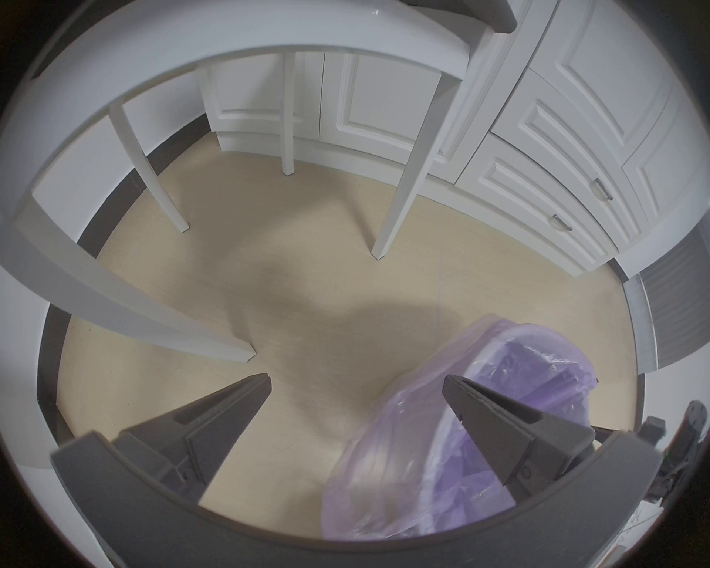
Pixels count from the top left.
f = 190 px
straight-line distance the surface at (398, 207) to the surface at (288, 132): 36.2 cm.
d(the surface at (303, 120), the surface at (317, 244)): 35.3 cm.
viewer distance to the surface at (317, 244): 42.2 cm.
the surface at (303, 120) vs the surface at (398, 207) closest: The surface at (398, 207).
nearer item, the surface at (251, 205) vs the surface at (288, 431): The surface at (288, 431).
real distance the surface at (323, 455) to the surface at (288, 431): 6.8 cm.
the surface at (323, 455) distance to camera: 24.5 cm.
